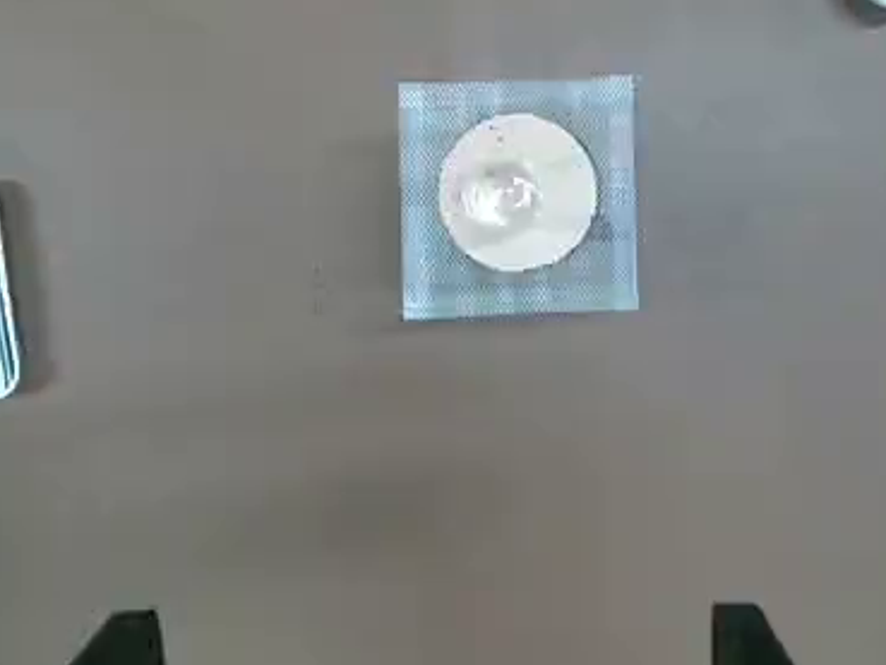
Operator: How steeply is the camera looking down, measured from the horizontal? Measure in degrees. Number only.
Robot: 82
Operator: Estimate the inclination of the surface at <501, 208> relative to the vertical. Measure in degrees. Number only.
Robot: 86
